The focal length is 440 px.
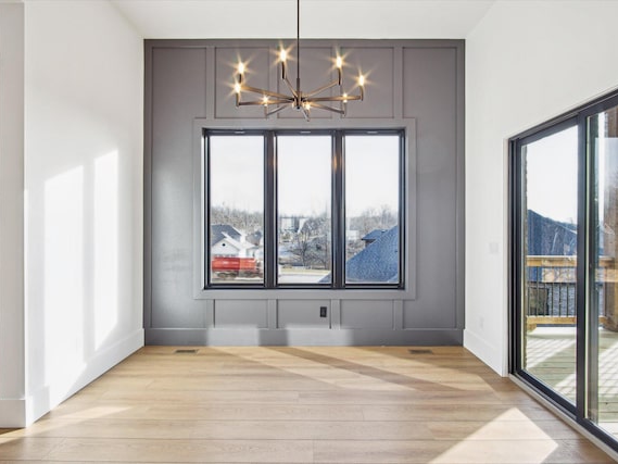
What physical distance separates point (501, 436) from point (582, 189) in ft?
5.36

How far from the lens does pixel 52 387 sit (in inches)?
123

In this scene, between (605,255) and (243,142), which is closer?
(605,255)

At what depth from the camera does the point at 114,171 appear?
4093 millimetres

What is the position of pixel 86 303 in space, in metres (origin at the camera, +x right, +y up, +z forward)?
(-1.81, -0.58, 3.58)

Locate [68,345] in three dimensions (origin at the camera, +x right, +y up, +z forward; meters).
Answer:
(-1.82, -0.85, 3.32)

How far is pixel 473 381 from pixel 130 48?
14.8ft

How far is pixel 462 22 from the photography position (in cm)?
433

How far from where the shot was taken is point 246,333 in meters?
4.75

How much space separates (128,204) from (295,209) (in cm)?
174

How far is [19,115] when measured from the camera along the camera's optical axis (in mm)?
2790

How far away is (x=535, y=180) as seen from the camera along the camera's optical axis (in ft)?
11.4

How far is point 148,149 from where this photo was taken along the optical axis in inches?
187

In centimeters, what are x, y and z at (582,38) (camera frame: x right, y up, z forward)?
(170, 120, 271)

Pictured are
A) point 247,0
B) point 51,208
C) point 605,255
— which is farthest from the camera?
point 247,0

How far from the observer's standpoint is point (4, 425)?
280 cm

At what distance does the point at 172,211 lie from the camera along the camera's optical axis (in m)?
4.76

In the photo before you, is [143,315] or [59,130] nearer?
[59,130]

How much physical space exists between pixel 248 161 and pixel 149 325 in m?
2.09

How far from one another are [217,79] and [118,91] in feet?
3.44

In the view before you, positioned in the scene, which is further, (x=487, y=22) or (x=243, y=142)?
(x=243, y=142)

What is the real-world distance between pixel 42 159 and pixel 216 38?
246cm

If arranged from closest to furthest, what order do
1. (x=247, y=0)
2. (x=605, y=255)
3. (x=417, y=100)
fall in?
(x=605, y=255) → (x=247, y=0) → (x=417, y=100)
